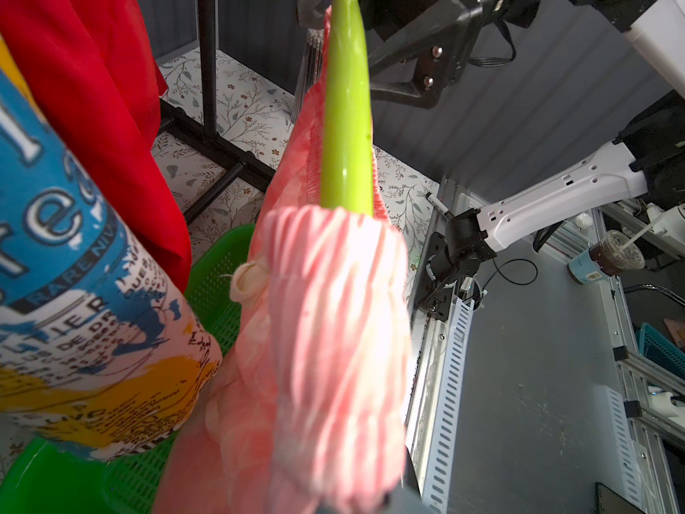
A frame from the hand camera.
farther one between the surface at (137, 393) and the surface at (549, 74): the surface at (549, 74)
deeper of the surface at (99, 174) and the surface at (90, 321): the surface at (99, 174)
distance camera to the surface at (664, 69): 27.8 cm
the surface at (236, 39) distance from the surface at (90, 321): 87.3 cm
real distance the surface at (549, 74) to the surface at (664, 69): 35.5 cm
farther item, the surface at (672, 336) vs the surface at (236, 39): the surface at (672, 336)
